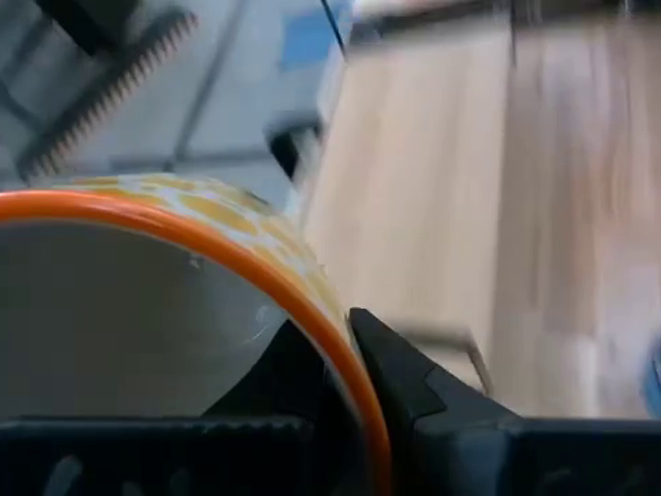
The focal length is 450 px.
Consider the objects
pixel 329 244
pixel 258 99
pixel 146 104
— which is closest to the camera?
pixel 329 244

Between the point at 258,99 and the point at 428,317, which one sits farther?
the point at 258,99

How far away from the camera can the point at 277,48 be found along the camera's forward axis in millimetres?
2260

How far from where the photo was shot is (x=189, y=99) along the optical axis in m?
2.376

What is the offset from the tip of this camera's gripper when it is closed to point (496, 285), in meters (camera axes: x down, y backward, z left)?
(0.012, -0.274, -0.136)

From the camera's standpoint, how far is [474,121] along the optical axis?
18.50 inches

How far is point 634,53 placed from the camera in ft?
1.605

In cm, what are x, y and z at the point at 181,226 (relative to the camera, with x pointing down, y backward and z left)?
(-0.3, -6.2, 2.1)

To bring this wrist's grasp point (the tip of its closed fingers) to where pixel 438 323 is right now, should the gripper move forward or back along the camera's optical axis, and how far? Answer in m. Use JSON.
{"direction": "forward", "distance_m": 0.274}

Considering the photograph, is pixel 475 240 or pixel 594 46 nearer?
pixel 475 240

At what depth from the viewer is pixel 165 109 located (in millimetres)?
2427

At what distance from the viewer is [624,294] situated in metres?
0.384

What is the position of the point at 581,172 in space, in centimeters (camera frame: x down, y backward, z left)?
(-7.3, -44.8, -24.2)

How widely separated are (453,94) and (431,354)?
0.947 ft

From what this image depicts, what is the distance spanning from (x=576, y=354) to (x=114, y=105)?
2.919 meters

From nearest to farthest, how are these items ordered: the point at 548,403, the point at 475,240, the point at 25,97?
the point at 548,403 < the point at 475,240 < the point at 25,97

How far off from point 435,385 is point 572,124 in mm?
493

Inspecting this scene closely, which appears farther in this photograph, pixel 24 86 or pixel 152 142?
pixel 24 86

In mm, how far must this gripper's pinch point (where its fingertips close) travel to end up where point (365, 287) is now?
316

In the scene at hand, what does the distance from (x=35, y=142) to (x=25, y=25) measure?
126.5 centimetres

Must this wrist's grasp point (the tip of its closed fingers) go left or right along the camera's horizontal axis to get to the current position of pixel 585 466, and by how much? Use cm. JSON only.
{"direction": "right", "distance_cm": 1.9}

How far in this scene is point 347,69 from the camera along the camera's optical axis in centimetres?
58.7

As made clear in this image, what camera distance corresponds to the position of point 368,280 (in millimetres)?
427

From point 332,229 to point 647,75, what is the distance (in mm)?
353

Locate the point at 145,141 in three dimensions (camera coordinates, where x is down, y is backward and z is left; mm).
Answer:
(-581, -2356, 1008)

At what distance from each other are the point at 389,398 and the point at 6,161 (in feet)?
11.656

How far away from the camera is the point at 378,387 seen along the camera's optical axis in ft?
0.236
